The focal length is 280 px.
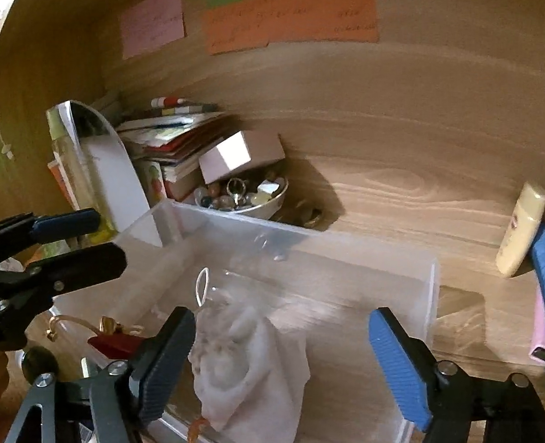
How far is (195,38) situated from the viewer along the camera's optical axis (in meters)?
0.293

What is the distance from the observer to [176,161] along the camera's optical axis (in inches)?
10.98

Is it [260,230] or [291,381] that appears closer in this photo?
[291,381]

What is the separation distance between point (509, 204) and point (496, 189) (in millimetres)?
25

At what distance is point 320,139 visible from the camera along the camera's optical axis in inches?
11.92

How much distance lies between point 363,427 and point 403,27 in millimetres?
330

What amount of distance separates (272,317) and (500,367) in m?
0.207

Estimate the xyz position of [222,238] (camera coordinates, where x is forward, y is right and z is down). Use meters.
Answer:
(0.255, -0.046, 0.016)

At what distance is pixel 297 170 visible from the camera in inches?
13.29

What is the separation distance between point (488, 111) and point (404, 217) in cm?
15.9

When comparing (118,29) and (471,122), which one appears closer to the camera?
(471,122)

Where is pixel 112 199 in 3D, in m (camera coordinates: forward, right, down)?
(0.352, -0.230, -0.035)

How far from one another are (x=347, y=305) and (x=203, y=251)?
0.157m

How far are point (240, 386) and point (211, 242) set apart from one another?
0.165 m

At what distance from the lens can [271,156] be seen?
0.304 metres

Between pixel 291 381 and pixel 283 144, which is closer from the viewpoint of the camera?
pixel 291 381

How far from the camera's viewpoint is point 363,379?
0.170 m

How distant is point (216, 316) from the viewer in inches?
6.24

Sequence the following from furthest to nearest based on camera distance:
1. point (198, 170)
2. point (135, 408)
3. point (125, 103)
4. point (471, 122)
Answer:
point (125, 103) > point (198, 170) > point (471, 122) > point (135, 408)

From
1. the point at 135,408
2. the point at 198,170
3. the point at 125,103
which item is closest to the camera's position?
the point at 135,408

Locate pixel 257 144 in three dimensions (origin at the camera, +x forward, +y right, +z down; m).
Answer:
(0.287, -0.017, -0.081)

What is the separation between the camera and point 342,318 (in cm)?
21.8

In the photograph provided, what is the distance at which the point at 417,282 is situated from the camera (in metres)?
0.176
